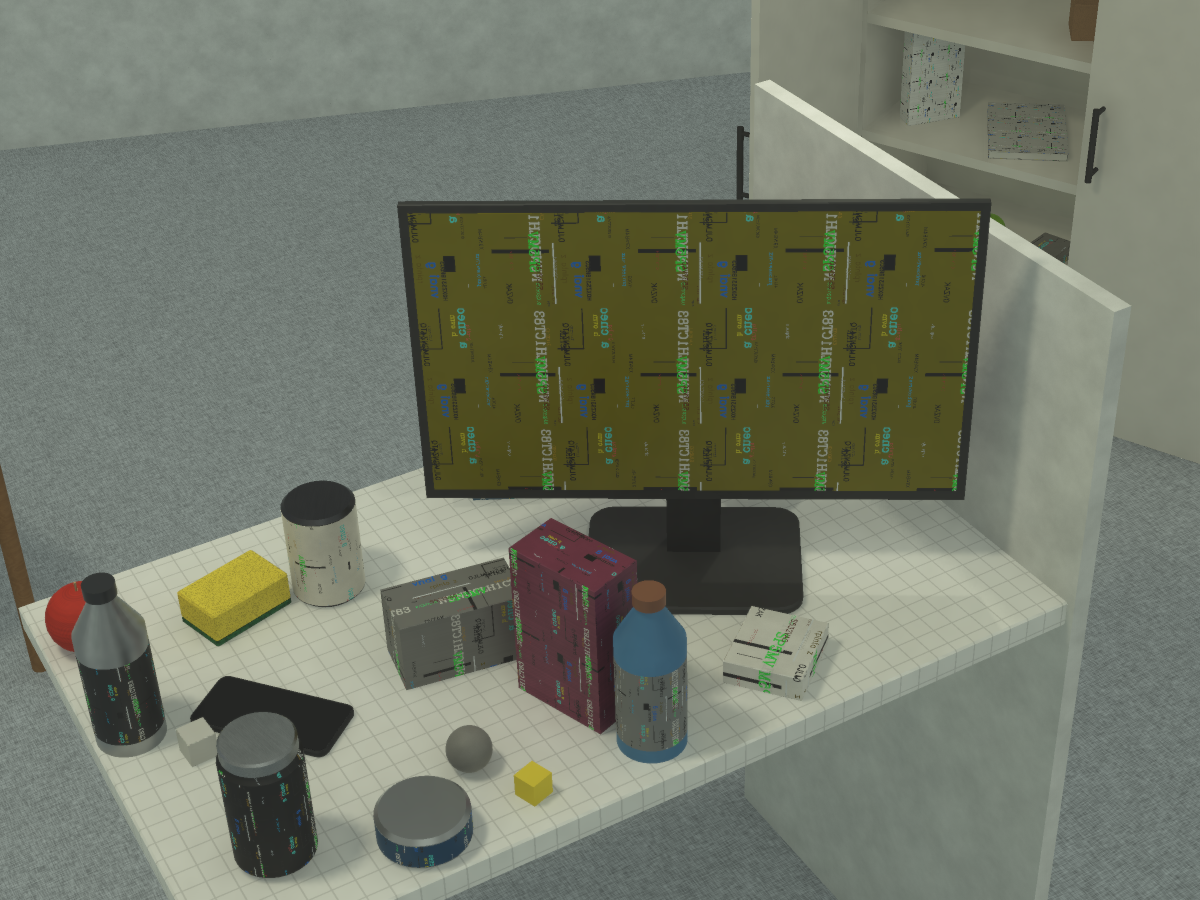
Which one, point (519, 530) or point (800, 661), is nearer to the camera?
point (800, 661)

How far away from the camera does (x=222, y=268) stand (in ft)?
13.467

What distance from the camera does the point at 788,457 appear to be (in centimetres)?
196.6

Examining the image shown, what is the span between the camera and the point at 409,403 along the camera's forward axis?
12.044 ft

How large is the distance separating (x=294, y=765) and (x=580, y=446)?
471 mm

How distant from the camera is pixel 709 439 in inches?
77.11

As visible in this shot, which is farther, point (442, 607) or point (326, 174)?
point (326, 174)

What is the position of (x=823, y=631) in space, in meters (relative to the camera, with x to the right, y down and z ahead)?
(0.214, 0.174, 1.916)

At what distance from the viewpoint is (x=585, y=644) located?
1.796 metres

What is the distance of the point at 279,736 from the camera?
1664 mm

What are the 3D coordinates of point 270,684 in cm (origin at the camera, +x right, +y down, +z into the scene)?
(-31.7, 22.6, 192.0)

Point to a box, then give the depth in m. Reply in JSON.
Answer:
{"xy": [450, 623], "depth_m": 1.881}

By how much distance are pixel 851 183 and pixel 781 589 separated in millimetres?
436

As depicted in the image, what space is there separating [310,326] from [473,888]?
4.994 ft

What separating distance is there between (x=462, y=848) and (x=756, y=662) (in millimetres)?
341

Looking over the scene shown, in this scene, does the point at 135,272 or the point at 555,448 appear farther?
the point at 135,272

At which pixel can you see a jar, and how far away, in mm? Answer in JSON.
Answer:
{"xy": [266, 795], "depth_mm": 1652}

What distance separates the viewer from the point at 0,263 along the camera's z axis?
13.619ft

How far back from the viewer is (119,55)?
4.510m
